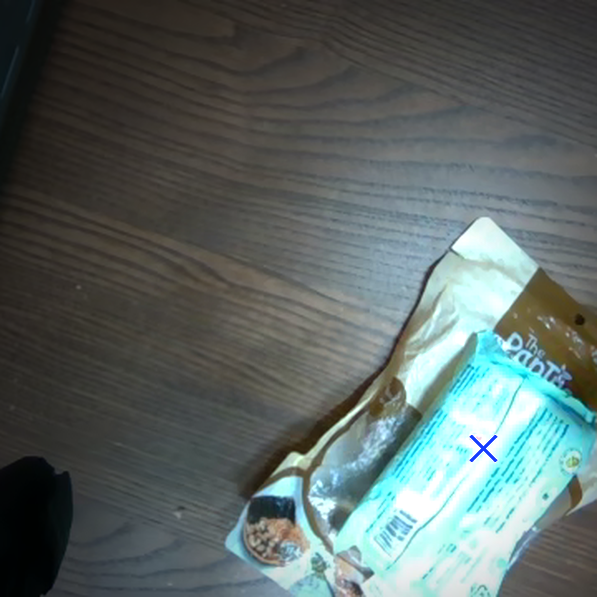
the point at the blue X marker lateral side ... Right.
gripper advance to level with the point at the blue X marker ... 13 centimeters.
